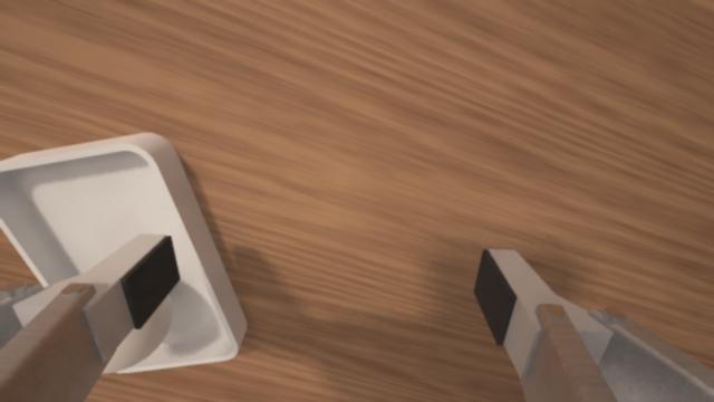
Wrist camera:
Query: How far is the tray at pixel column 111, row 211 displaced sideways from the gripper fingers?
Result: Something like 3.9 in left.
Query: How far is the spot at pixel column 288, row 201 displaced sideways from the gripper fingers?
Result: Something like 0.8 in left.
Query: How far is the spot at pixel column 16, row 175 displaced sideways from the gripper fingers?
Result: Something like 5.3 in left.
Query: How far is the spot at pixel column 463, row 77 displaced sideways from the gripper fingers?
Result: Something like 2.0 in right.
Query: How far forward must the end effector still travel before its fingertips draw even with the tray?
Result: About 1.2 in.
